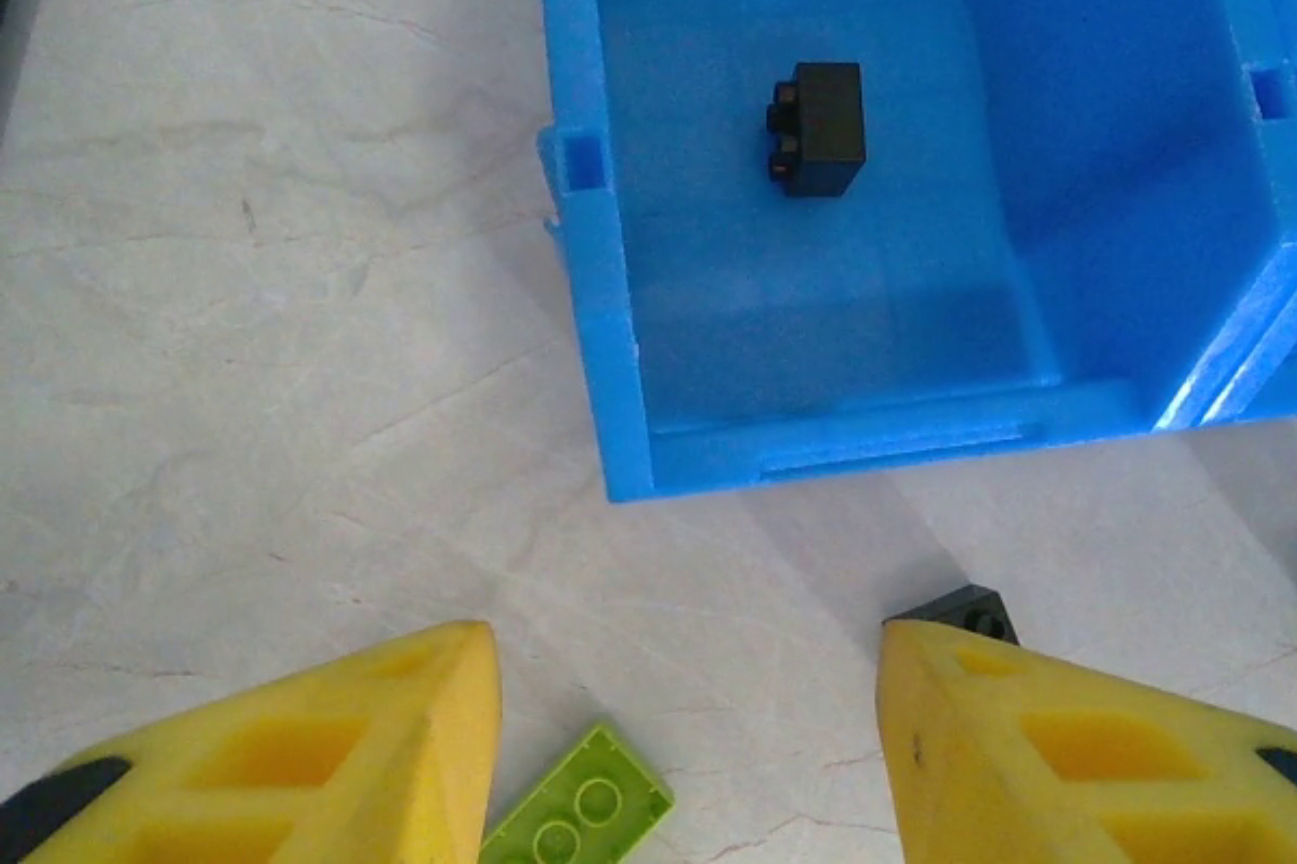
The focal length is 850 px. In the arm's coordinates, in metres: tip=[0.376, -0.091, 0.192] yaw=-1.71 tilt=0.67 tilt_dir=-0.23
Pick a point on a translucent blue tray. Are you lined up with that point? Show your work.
Translucent blue tray: at (867, 442)
Going straight down, the gripper lands at: (644, 579)
Error right in the picture ≈ 0.055 m
Error up in the picture ≈ 0.036 m
Picture right, in the arm's axes = (cos(yaw), sin(yaw)) = (cos(-1.71), sin(-1.71)) = (-0.139, -0.990)
Picture up, in the arm's axes = (-sin(yaw), cos(yaw)) = (0.990, -0.139)
Move = error right × picture right + error up × picture up = 0.055 × (-0.139, -0.990) + 0.036 × (0.990, -0.139) = (0.028, -0.059) m
New position = tip + move = (0.376, -0.091) + (0.028, -0.059) = (0.404, -0.150) m
Length of the move = √(0.028² + (-0.059)²) = 0.065 m
Lined up (within 0.02 m)? 0.065 ≥ 0.02, so no
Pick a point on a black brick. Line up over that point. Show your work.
Black brick: at (817, 128)
Going straight down, the gripper lands at: (644, 579)
Error right in the picture ≈ 0.049 m
Error up in the picture ≈ 0.130 m
Picture right, in the arm's axes = (cos(yaw), sin(yaw)) = (cos(-1.71), sin(-1.71)) = (-0.139, -0.990)
Picture up, in the arm's axes = (-sin(yaw), cos(yaw)) = (0.990, -0.139)
Move = error right × picture right + error up × picture up = 0.049 × (-0.139, -0.990) + 0.130 × (0.990, -0.139) = (0.122, -0.067) m
New position = tip + move = (0.376, -0.091) + (0.122, -0.067) = (0.498, -0.158) m
Length of the move = √(0.122² + (-0.067)²) = 0.139 m
Already lined up (within 0.02 m)? 0.139 ≥ 0.02, so no
